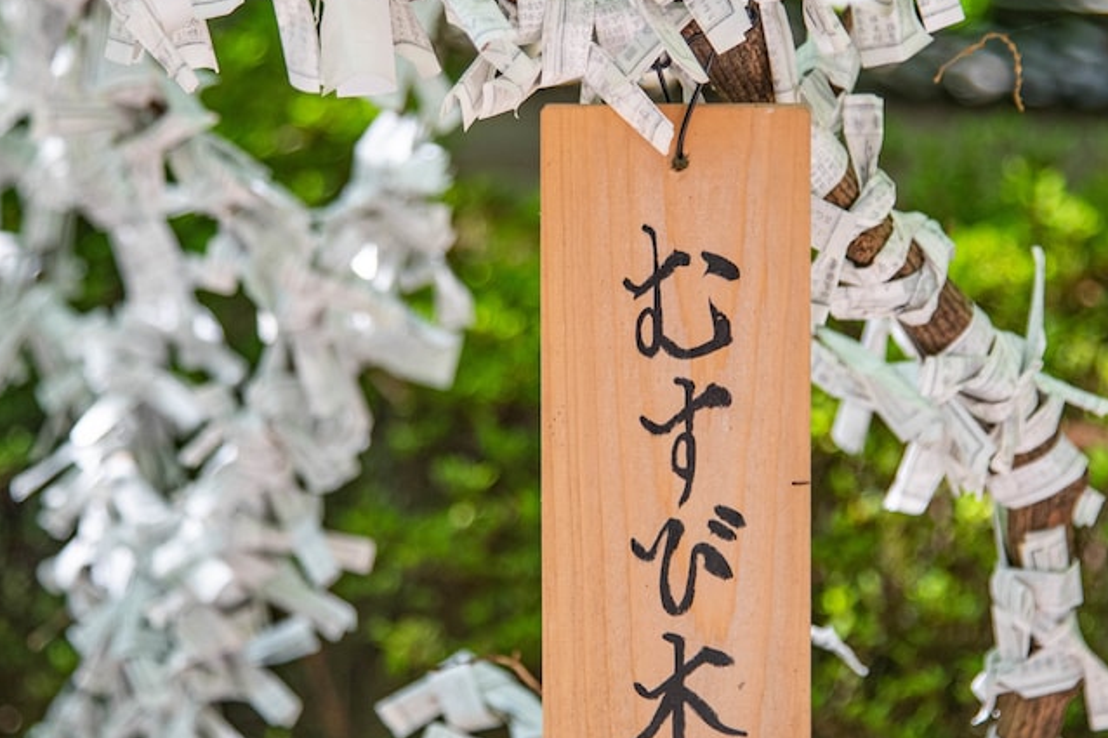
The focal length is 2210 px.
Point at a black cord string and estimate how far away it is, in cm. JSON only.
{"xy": [686, 124], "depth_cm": 91.8}
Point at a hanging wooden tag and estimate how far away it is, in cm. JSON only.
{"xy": [678, 452], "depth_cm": 93.0}
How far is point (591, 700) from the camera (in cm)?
93.4
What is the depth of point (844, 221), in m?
0.970
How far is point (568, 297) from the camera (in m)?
0.931
